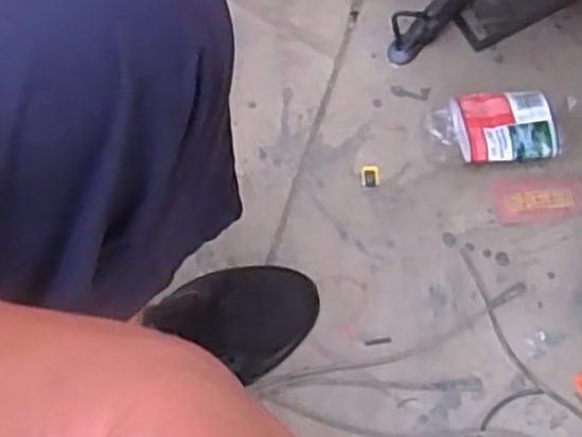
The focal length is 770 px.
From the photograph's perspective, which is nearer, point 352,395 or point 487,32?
point 352,395

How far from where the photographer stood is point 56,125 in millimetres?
267

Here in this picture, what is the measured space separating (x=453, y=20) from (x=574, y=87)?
0.489 feet

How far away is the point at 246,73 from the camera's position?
32.06 inches

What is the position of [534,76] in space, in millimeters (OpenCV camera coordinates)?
(261, -152, 826)

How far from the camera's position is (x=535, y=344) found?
28.46 inches

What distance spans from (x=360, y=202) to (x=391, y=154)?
0.063m

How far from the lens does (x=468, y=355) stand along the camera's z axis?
721 millimetres

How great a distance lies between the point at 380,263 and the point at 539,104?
22.4 cm

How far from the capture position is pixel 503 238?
758mm

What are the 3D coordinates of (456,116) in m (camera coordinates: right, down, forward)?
(0.164, -0.102, 0.766)

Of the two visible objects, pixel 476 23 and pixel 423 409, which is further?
pixel 476 23

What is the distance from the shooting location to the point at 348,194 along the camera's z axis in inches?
30.44

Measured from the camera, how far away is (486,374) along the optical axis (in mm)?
714

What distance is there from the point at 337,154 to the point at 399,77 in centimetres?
11.0

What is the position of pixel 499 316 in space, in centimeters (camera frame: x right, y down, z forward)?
(19.9, 9.3, 73.3)

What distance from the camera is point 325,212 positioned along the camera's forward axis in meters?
0.765

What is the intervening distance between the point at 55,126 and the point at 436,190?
1.812 ft

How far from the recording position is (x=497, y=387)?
70.9cm

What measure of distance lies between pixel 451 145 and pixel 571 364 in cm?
24.0

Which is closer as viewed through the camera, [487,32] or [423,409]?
[423,409]
